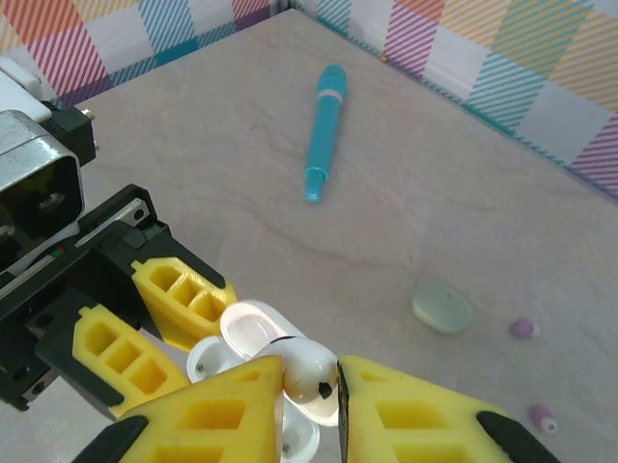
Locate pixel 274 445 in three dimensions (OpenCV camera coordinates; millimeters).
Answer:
(-6, 41, 74)

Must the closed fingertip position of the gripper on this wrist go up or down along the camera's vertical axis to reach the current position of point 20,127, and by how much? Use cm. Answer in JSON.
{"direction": "up", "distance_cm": 6.7}

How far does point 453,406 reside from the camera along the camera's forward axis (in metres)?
0.07

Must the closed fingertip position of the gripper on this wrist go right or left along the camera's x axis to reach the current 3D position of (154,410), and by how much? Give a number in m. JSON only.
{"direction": "left", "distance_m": 0.027}

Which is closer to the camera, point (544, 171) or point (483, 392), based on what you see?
point (483, 392)

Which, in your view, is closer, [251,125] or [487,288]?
[487,288]

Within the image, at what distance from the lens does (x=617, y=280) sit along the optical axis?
0.42 m

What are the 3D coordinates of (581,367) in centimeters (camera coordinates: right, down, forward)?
(27.1, 13.1, 36.7)

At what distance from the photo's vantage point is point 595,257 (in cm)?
43.4

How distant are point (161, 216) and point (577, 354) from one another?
0.48 m

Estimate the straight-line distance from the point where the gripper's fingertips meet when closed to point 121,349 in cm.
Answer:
8.5

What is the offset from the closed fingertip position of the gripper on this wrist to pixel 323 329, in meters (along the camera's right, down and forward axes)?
(0.018, 0.064, 0.295)

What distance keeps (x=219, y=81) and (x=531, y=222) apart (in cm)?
49.5

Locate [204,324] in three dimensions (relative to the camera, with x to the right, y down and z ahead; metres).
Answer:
(-0.041, 0.038, 0.157)

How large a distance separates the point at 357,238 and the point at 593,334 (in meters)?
0.26

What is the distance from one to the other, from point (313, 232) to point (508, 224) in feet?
0.78

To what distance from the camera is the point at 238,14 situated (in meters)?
0.73

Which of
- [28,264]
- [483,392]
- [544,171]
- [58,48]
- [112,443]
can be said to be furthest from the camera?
[58,48]

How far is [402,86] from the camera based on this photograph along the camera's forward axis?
601 millimetres

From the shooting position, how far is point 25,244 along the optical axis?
0.13 metres

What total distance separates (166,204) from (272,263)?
161 millimetres

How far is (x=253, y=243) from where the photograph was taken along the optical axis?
0.44 m

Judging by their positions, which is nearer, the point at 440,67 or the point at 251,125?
the point at 251,125

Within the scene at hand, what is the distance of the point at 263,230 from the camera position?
0.45m

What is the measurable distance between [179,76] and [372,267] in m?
0.45

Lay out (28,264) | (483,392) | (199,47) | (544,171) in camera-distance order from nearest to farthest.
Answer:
(28,264)
(483,392)
(544,171)
(199,47)

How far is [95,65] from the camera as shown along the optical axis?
612mm
